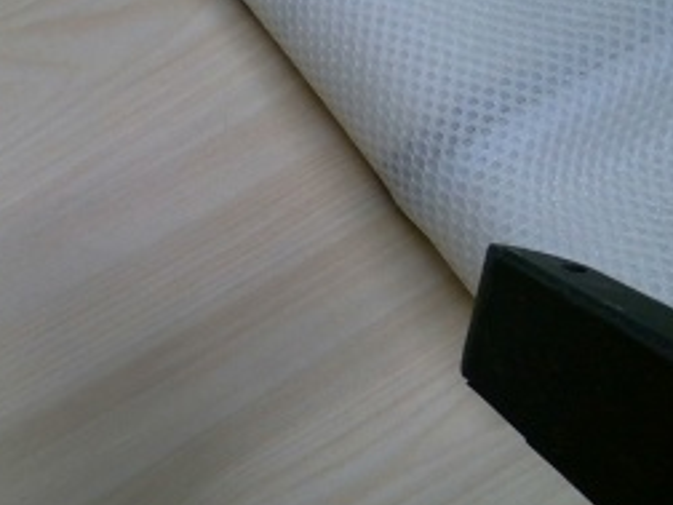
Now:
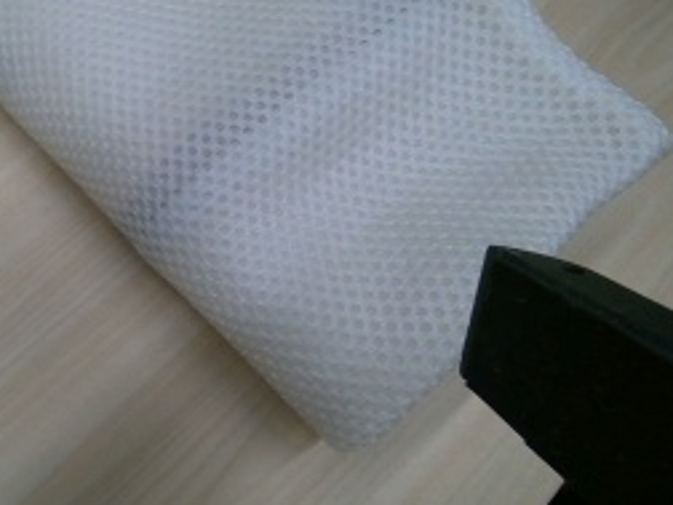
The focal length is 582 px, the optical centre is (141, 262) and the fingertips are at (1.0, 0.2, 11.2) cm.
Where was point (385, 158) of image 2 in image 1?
out of view
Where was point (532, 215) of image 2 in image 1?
out of view
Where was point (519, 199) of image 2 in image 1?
out of view
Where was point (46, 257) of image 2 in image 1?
[296, 187]
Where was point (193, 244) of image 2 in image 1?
[457, 205]
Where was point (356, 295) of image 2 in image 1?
[639, 271]
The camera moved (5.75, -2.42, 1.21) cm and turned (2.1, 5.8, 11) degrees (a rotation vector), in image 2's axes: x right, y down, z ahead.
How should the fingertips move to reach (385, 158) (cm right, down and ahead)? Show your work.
In image 1: out of view, so can't triangulate
Depth by eye ~ 16.4 cm
Right of the camera = (x - centre x) * depth / focal length = (385 - 141) * 16.4 / 582 = 6.9 cm
Down from the camera = (y - centre y) * depth / focal length = (158 - 262) * 16.4 / 582 = -2.9 cm
From the fingertips = (right, down, depth) - fingertips = (6.9, -2.9, 16.4) - (1.0, 0.2, 11.2) = (5.9, -3.1, 5.2) cm
Would closing now pinch that exact spot? no
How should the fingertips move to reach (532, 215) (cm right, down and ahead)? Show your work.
In image 1: out of view, so can't triangulate
Depth by eye ~ 15.4 cm
Right of the camera ~ 10.5 cm
Down from the camera ~ -1.3 cm
From the fingertips = (right, down, depth) - fingertips = (10.5, -1.3, 15.4) - (1.0, 0.2, 11.2) = (9.5, -1.5, 4.2) cm
Would closing now pinch that exact spot? no
